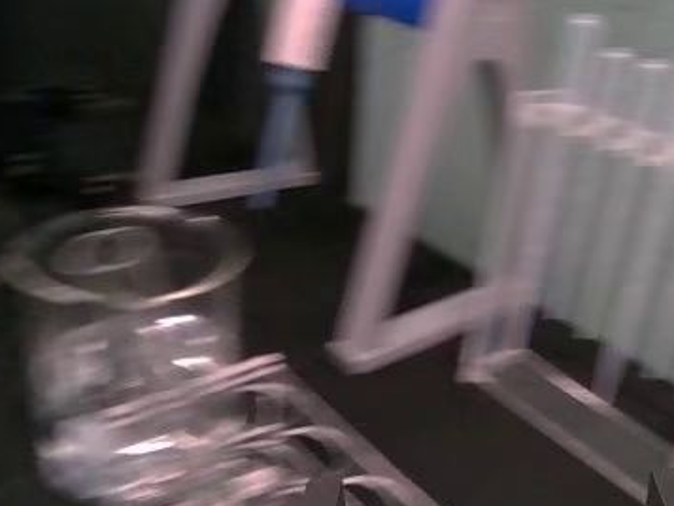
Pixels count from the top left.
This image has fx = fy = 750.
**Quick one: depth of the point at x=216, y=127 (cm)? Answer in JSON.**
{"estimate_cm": 83.4}

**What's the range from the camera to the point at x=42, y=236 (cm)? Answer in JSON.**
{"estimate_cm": 35.6}

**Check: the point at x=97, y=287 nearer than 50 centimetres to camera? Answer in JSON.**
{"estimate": true}

